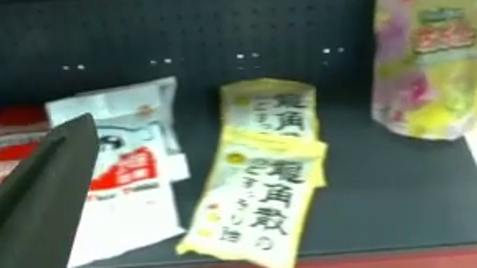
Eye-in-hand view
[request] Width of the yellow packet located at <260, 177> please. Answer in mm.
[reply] 125 mm
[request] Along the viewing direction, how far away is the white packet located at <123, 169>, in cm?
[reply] 65.2 cm
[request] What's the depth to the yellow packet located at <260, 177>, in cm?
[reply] 66.3 cm
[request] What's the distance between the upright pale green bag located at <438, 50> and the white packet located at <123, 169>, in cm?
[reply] 40.9 cm
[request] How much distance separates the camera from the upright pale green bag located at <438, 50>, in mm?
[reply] 670 mm
